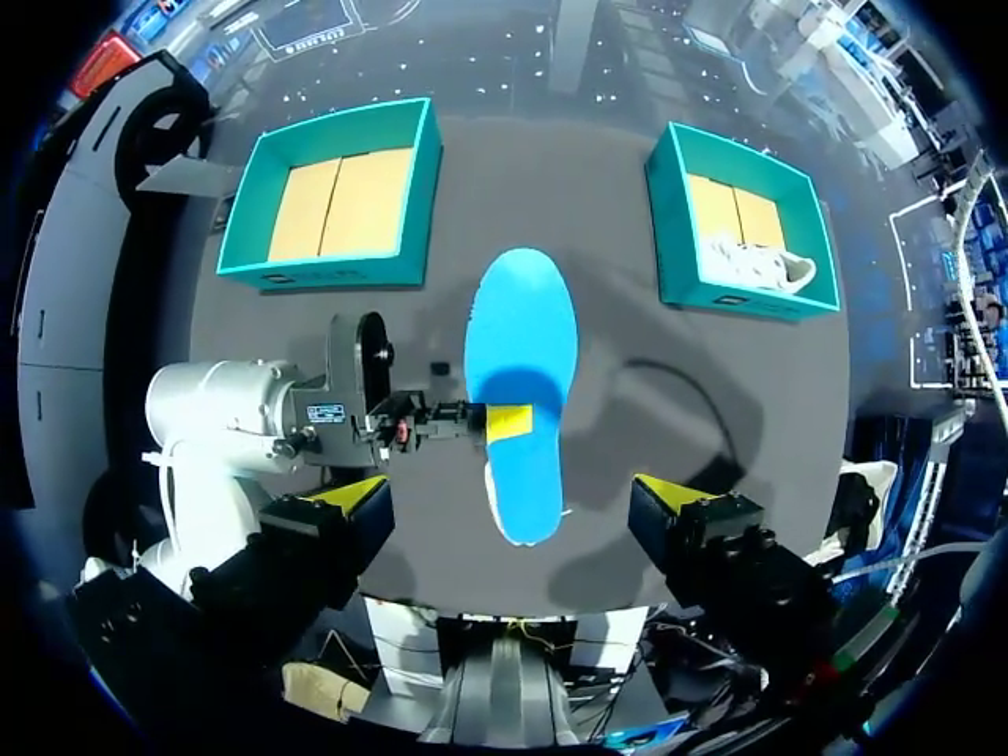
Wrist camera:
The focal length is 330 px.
Width-wise, the insole comes in at 0.077 m.
The insole is at a depth of 0.254 m.
